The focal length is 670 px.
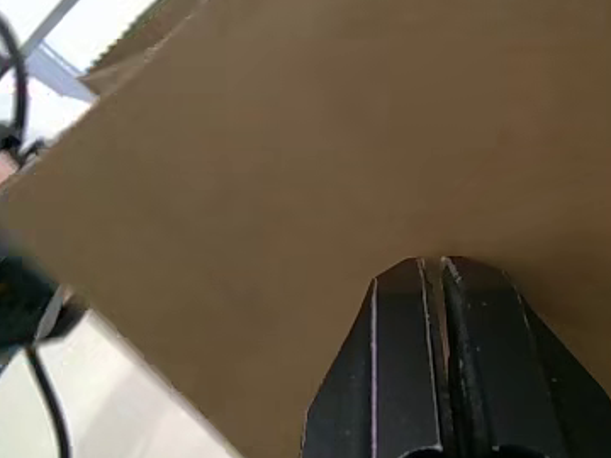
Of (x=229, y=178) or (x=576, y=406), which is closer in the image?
(x=576, y=406)

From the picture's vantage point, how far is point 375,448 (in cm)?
6.4

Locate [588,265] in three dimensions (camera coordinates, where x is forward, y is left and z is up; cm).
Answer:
(8.9, -3.9, -0.5)

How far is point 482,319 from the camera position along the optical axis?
0.244 feet

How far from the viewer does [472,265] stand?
0.09 m

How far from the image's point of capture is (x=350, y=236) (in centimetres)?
10.2

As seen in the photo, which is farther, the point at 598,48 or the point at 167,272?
the point at 167,272

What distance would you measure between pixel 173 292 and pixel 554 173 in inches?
2.55

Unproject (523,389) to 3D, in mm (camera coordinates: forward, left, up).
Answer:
(66, -22, -16)

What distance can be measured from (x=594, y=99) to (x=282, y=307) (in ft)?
0.19

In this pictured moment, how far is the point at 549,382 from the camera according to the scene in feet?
0.22

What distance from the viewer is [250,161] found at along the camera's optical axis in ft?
0.33

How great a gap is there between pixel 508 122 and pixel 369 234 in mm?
27

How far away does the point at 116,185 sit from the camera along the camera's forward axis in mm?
109

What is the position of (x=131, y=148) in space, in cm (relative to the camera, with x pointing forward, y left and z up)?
(10.5, 2.6, 1.2)

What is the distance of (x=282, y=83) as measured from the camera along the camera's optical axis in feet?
0.30

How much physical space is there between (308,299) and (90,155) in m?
0.04

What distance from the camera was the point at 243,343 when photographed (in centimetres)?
11.7

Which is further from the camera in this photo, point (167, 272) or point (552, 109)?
point (167, 272)

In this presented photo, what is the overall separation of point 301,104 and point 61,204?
0.150 ft
